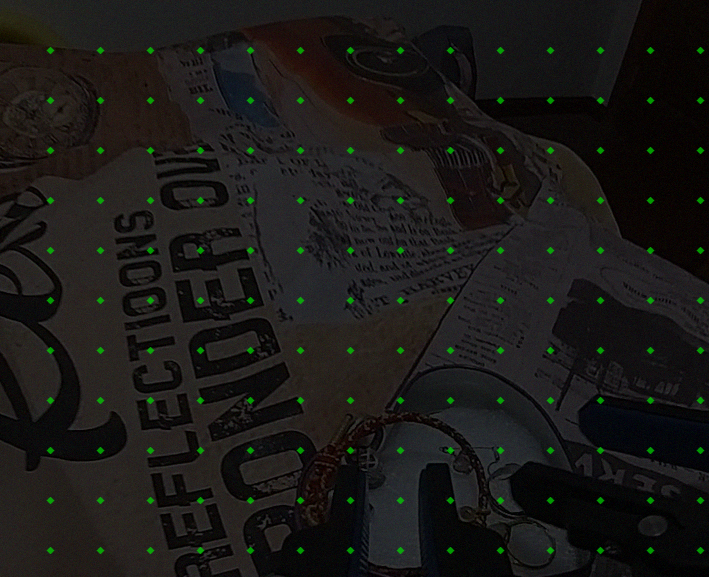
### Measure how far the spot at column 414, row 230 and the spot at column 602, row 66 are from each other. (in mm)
roughly 2087 millimeters

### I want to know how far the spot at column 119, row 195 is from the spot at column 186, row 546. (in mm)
roughly 210 millimeters

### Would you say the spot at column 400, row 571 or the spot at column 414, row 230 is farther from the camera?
the spot at column 414, row 230

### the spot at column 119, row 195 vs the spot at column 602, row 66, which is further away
the spot at column 602, row 66

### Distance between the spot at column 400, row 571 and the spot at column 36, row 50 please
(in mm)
roughly 711 millimeters

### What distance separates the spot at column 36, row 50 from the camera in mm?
roughly 580 millimeters

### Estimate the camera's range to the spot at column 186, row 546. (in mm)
roughly 184 millimeters

